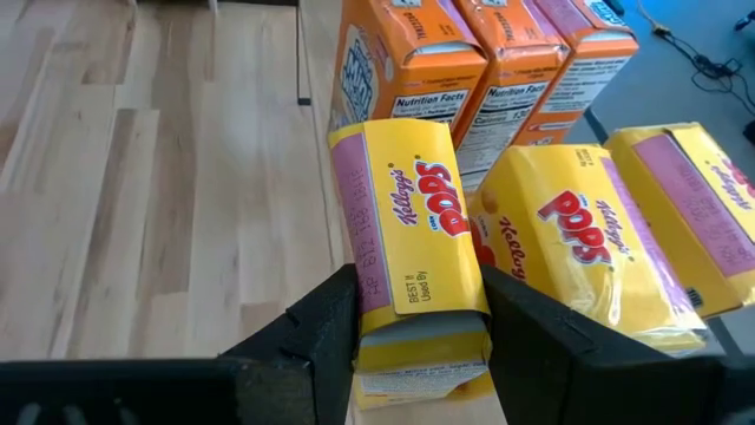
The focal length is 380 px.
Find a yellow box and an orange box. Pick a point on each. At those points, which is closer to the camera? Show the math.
Yellow box: at (422, 353), depth ≈ 9.1 cm
Orange box: at (409, 59), depth ≈ 14.8 cm
Depths: 9.1 < 14.8
Answer: yellow box
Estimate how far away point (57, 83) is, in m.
0.437
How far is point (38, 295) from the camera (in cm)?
32.1
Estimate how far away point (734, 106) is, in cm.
233.2
